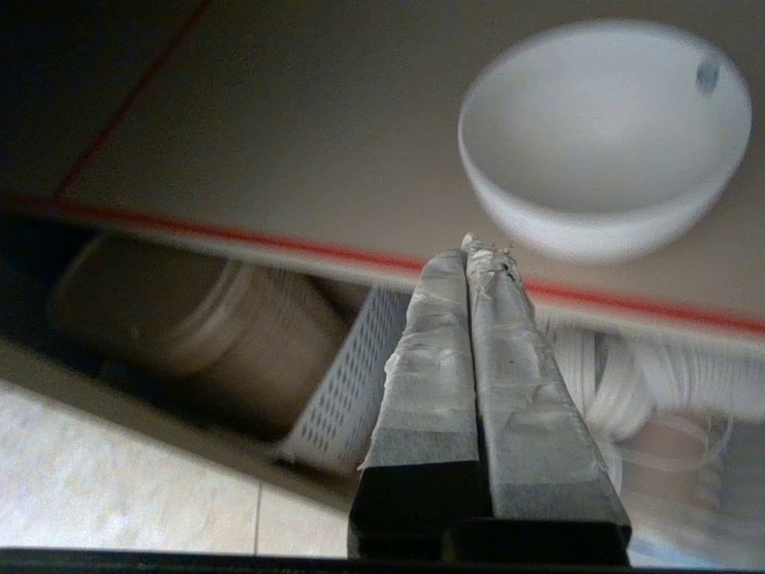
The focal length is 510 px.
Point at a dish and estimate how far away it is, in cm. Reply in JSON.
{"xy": [603, 136], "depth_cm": 27.0}
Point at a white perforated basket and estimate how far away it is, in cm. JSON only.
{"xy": [341, 383], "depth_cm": 54.6}
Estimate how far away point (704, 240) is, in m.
0.243
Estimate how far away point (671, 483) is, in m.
0.387
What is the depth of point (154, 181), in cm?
37.8
